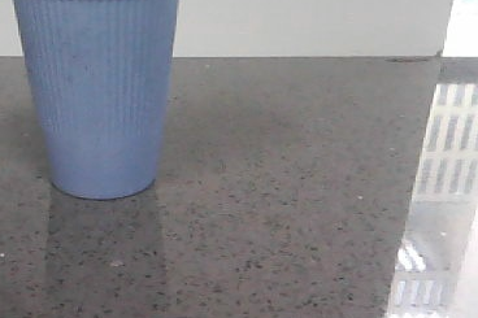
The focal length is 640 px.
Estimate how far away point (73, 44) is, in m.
0.28
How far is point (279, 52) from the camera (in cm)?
58.1
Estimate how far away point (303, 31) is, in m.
0.57
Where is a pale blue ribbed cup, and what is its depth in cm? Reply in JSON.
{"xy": [95, 18], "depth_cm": 27.1}
